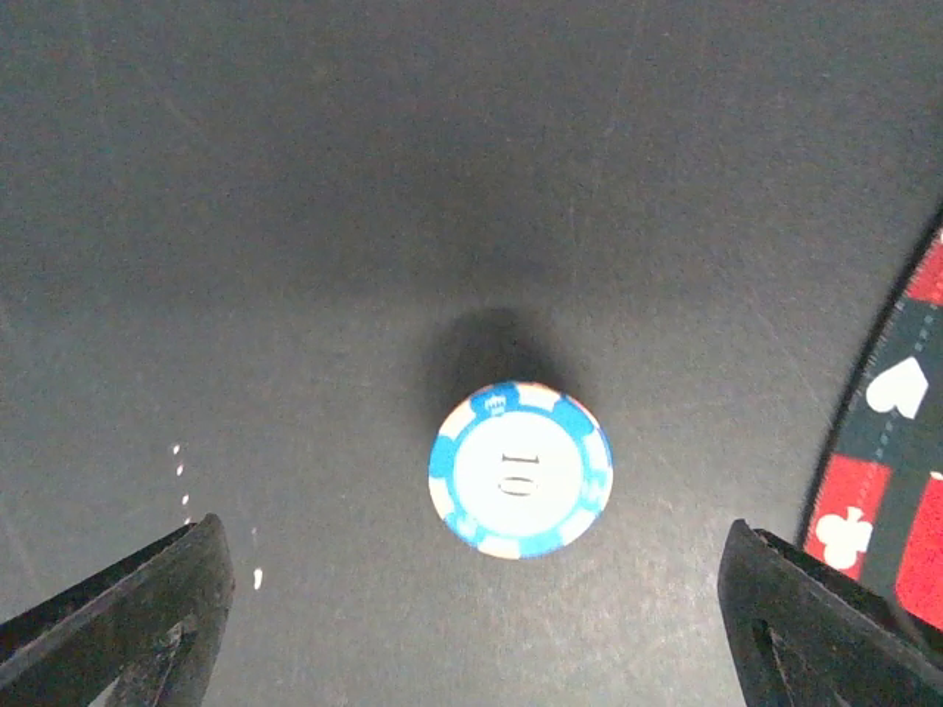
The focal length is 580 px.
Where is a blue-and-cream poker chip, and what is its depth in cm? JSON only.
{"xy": [522, 457], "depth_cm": 12.7}
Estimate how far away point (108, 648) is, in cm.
6.6
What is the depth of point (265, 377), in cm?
14.6
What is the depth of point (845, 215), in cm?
13.4
